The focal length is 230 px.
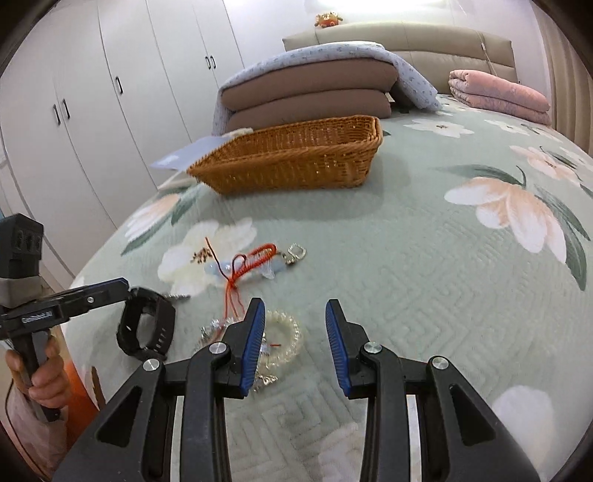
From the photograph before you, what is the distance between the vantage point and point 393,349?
0.395 feet

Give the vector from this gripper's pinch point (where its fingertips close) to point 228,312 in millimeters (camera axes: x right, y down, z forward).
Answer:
(-56, 16, 45)

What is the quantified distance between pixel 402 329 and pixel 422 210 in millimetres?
138

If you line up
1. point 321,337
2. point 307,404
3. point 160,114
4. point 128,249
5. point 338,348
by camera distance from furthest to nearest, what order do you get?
1. point 160,114
2. point 128,249
3. point 321,337
4. point 307,404
5. point 338,348

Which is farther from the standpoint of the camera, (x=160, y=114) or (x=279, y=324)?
(x=160, y=114)

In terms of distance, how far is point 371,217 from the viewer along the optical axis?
22.1 cm

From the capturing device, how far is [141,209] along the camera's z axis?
1.534ft

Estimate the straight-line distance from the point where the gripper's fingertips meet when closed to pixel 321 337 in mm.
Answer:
30

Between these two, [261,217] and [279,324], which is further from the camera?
[261,217]

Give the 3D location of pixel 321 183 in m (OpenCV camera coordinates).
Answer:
(0.033, -0.080, 0.281)

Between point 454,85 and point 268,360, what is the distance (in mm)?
1676

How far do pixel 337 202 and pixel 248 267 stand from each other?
0.132 metres

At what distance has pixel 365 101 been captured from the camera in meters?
0.584

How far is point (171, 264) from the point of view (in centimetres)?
24.6

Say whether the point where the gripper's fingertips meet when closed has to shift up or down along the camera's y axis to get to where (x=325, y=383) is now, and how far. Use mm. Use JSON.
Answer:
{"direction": "down", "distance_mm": 45}

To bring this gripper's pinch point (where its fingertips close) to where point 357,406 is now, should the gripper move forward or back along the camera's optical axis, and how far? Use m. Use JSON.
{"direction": "back", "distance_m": 0.028}

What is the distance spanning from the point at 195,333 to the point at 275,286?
79 millimetres

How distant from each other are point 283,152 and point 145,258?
0.241 metres

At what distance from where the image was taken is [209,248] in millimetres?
251

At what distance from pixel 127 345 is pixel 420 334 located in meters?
0.220

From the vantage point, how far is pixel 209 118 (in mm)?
1441

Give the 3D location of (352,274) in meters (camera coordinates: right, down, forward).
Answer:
(0.045, 0.022, 0.174)

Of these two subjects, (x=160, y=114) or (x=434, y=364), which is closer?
(x=434, y=364)

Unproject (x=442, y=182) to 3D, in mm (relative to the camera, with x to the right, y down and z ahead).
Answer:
(191, -84, 243)

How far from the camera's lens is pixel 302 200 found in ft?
0.920

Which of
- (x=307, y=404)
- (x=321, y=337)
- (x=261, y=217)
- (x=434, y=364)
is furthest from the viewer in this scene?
(x=261, y=217)

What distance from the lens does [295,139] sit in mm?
395
